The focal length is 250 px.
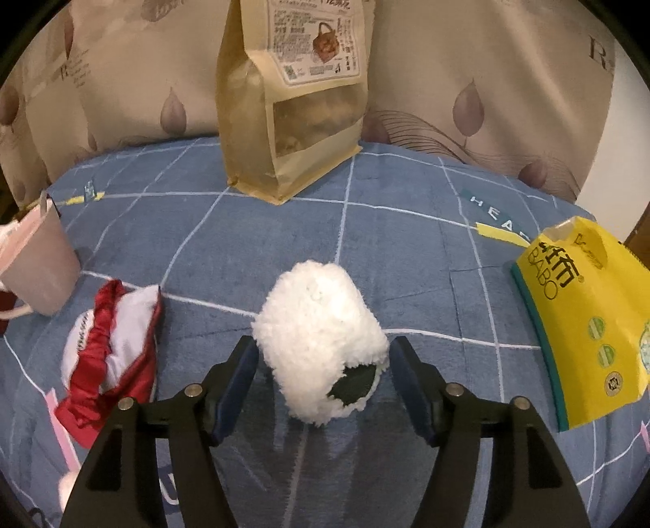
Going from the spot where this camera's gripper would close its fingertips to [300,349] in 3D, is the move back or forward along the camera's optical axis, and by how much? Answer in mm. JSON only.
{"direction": "back", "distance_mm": 39}

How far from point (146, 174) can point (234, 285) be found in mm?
270

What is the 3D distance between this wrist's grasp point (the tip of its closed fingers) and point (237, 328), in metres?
0.055

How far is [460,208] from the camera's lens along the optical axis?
0.762 feet

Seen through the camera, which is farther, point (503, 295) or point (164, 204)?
point (164, 204)

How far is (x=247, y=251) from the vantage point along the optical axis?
18.2 cm

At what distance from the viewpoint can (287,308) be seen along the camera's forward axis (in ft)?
0.326

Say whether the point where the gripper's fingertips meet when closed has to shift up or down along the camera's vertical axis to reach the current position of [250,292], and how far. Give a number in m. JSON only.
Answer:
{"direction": "up", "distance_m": 0.025}

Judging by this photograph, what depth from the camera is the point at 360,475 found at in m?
0.093

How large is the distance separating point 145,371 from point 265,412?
74mm

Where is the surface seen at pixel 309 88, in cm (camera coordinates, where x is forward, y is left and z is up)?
(17.1, 1.2, 16.1)

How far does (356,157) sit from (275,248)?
18.3 cm

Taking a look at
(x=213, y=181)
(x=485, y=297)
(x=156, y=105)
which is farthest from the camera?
(x=156, y=105)

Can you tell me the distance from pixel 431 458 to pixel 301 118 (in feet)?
0.846

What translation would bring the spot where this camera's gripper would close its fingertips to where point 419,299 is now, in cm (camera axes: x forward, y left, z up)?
(3.2, -6.4, 2.0)

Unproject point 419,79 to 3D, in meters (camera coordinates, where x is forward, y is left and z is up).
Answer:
(0.242, -0.129, 0.265)

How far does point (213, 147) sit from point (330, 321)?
341 mm

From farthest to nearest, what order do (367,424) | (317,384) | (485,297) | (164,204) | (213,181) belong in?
(213,181), (164,204), (485,297), (367,424), (317,384)

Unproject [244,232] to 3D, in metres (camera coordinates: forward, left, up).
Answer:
(0.196, 0.065, 0.036)

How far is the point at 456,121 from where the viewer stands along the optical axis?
0.276 m

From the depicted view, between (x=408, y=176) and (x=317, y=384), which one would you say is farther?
(x=408, y=176)

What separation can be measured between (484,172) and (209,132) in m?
0.443

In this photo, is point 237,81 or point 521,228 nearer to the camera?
point 237,81

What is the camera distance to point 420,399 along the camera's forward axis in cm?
7.3

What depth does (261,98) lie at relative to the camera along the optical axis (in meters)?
0.145

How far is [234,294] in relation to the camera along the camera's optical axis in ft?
0.518

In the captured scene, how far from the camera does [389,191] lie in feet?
0.791
